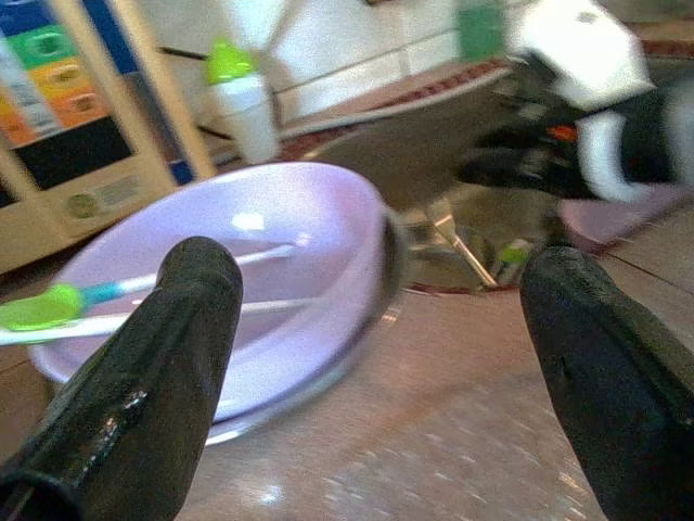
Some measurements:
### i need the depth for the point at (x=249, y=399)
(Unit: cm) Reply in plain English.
The point at (x=249, y=399) is at a depth of 15 centimeters.

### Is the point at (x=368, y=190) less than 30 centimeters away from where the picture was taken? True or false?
True

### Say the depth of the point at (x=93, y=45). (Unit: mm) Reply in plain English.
The depth of the point at (x=93, y=45) is 292 millimeters.

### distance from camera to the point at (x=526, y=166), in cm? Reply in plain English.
The estimated depth of the point at (x=526, y=166) from the camera is 27 centimeters.

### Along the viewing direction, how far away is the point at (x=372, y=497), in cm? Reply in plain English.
The point at (x=372, y=497) sits 15 centimeters from the camera.

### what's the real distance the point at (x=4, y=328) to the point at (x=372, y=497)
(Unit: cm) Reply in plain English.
distance from the point at (x=4, y=328) to the point at (x=372, y=497) is roughly 14 centimeters

